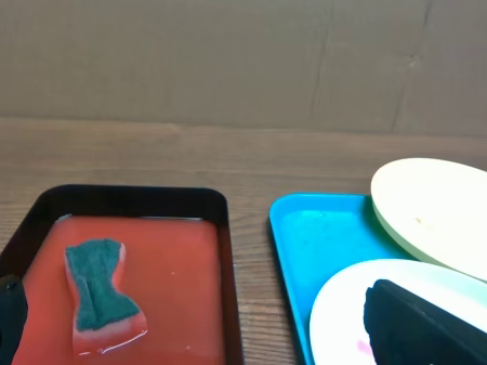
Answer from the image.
The hand-frame displacement from the fingertips to the sponge @ (x=110, y=322) is 0.06 m to the left, 0.13 m down and 0.10 m forward.
